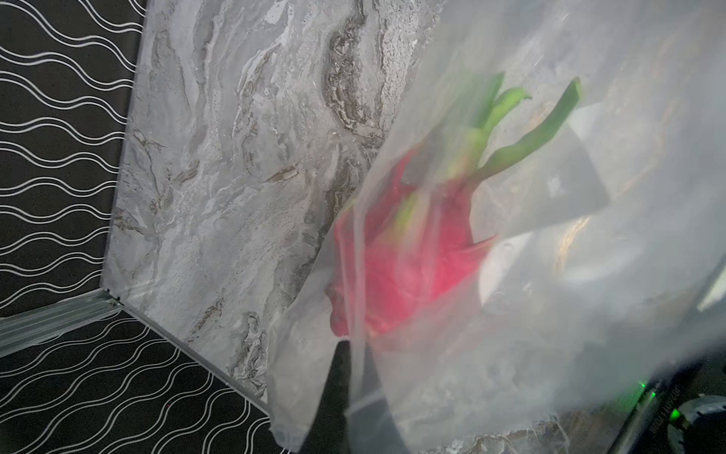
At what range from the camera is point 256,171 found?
33.6cm

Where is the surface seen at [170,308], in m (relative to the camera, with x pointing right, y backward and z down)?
(-0.299, -0.404, 0.140)

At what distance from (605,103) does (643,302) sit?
167 mm

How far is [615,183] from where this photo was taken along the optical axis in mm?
224

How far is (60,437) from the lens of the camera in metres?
0.312

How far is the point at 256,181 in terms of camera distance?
1.105 ft

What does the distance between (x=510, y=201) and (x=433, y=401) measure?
22.0 cm

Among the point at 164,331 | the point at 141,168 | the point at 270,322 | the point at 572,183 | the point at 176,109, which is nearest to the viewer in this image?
the point at 572,183

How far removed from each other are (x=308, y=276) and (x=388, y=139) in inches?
7.24

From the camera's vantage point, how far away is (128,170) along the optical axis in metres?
0.410

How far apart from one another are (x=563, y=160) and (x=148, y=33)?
1.840 ft

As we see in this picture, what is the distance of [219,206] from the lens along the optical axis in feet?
1.178

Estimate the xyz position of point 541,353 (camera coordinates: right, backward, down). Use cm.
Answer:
(18.1, -25.0, 12.8)

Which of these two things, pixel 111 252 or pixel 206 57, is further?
pixel 111 252

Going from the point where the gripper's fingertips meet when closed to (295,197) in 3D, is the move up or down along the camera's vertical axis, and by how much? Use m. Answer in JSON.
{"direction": "up", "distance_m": 0.071}

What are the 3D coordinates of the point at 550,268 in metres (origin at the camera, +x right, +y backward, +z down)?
(0.184, -0.242, 0.048)

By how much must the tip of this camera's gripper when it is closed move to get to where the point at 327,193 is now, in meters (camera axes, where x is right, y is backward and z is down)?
(-0.037, -0.212, -0.074)

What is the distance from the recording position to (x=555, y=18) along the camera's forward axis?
0.229 metres

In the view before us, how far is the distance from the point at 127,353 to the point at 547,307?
0.622 meters

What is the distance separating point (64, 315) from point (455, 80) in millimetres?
680

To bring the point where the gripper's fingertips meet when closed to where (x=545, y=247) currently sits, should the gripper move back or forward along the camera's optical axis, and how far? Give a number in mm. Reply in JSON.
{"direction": "forward", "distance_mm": 147}

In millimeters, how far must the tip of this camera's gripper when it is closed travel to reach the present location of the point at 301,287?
245

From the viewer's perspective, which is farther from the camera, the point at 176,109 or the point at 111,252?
the point at 111,252

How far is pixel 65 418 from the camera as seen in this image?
329 millimetres

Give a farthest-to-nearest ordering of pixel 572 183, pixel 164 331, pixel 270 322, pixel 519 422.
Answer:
1. pixel 164 331
2. pixel 270 322
3. pixel 519 422
4. pixel 572 183

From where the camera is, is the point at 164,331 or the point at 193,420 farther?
the point at 164,331

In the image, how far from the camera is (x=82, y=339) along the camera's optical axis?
431 mm
